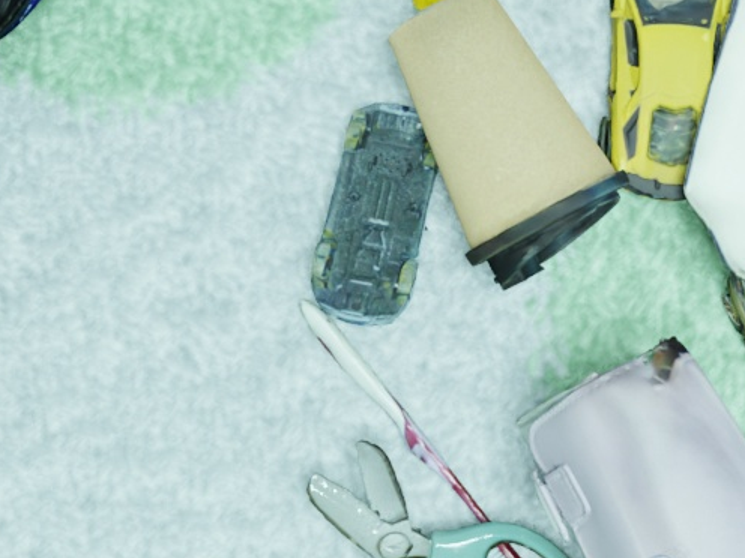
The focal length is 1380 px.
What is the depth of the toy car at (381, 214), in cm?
73.2
